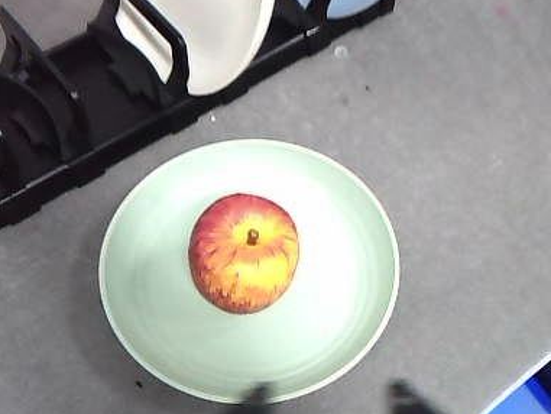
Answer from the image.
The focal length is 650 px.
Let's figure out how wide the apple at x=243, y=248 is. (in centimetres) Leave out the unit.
6.8
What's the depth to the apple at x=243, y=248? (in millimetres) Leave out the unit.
397
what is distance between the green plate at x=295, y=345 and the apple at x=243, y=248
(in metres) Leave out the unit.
0.080
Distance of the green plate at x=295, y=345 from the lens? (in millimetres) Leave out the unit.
436
